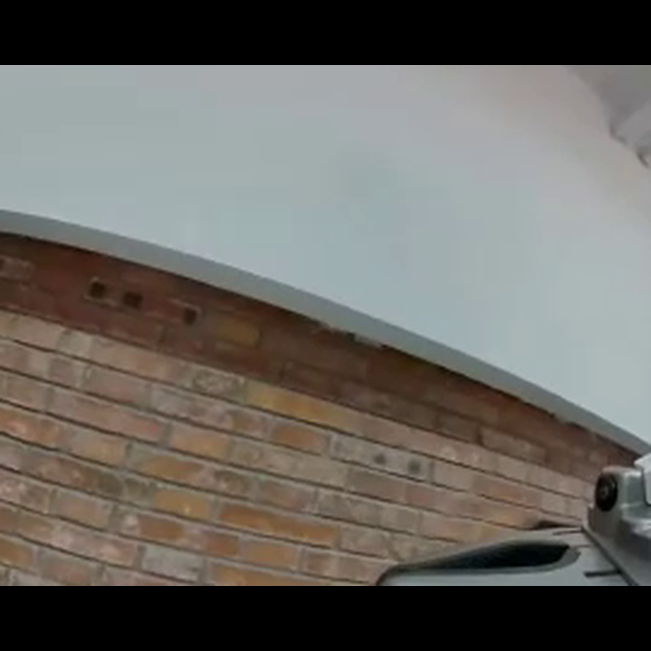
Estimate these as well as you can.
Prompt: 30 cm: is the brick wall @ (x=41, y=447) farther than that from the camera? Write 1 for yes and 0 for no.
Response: 1

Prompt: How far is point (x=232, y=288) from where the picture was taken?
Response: 67.8 cm.

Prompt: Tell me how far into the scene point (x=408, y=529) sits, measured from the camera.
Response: 66.1 cm.

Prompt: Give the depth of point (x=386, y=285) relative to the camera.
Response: 68.0 cm.

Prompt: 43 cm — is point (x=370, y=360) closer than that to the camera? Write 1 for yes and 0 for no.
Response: 0

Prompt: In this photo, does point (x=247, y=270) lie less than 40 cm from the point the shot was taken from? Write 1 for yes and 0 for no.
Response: 0

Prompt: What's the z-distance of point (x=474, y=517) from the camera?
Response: 71.2 cm.

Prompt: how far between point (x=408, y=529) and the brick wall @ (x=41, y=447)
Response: 74.4 cm.

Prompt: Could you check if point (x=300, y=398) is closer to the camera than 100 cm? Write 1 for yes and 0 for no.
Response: 1

